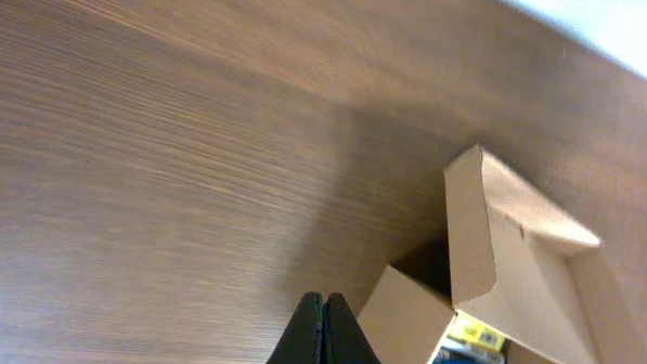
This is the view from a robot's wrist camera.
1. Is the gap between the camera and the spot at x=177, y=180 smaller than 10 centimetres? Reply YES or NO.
NO
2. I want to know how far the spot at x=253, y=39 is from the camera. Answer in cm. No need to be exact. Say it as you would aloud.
twenty-nine centimetres
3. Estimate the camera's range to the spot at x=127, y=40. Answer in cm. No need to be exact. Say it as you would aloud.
twenty-six centimetres
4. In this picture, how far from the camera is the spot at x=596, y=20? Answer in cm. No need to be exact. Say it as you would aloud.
thirty-five centimetres
